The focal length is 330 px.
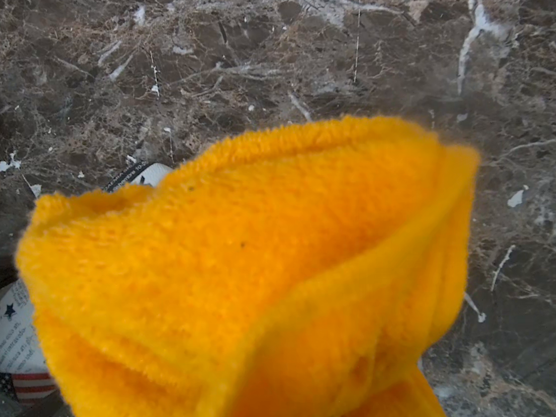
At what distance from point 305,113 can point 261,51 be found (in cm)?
5.4

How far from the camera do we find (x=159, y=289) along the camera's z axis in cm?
6.8

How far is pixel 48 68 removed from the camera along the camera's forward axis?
0.848ft

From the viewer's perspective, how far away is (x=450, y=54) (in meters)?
0.213

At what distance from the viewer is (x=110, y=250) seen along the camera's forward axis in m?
0.070

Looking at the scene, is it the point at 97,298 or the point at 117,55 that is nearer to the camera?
the point at 97,298

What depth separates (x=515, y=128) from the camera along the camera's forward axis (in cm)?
20.0

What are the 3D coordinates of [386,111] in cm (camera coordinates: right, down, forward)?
(6.9, -5.7, 21.3)

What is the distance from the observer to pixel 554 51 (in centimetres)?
20.4

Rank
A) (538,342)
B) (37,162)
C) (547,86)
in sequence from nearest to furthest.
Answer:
(538,342), (547,86), (37,162)

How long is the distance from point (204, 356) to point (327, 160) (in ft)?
0.151

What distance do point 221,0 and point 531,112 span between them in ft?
0.710

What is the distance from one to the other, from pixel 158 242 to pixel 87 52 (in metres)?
0.252

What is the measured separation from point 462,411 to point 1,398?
292 millimetres

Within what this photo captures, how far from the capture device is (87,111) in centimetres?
24.7

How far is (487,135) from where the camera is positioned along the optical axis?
0.202 m

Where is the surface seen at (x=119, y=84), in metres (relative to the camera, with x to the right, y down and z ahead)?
(-0.116, -0.085, 0.246)

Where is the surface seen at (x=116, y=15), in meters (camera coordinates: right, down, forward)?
(-0.124, -0.138, 0.257)

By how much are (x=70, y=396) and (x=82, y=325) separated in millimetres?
20

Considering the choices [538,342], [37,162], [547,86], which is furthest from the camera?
[37,162]

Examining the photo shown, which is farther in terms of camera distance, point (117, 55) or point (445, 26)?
point (117, 55)

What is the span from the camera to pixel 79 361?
0.262 ft

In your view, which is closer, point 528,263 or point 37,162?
point 528,263
